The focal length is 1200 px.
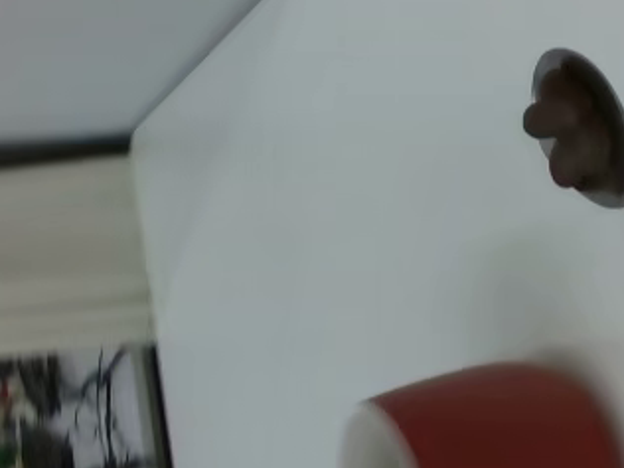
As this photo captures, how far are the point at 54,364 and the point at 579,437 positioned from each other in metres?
1.72

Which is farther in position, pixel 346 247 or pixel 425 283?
pixel 346 247

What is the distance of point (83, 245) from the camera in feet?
3.45

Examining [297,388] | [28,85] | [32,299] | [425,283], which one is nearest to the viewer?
[425,283]

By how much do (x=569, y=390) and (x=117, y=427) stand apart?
1221 mm

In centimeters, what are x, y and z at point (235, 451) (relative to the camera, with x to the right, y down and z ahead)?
(-5.5, 15.9, 87.4)

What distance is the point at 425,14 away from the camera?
0.54 m

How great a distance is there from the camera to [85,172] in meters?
1.04

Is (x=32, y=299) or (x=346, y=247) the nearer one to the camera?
(x=346, y=247)

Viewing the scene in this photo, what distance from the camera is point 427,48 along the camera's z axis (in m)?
0.54

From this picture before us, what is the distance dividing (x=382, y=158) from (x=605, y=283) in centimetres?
18.0

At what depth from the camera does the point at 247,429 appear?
2.768 feet

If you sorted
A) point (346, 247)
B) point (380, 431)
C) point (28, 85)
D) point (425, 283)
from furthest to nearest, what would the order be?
1. point (28, 85)
2. point (346, 247)
3. point (425, 283)
4. point (380, 431)

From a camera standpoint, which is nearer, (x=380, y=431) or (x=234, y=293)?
(x=380, y=431)

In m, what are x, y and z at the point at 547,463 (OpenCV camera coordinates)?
(0.083, 0.081, 0.424)

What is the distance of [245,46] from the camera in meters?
0.75

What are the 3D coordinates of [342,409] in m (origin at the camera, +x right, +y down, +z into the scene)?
(0.017, 0.100, 0.681)

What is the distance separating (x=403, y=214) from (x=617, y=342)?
166 mm

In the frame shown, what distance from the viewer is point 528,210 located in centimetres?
48.0

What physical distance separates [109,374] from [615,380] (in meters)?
1.24

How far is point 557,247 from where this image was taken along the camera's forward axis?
1.522 ft

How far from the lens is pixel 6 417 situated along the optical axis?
8.732 ft

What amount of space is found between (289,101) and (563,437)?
1.051 ft
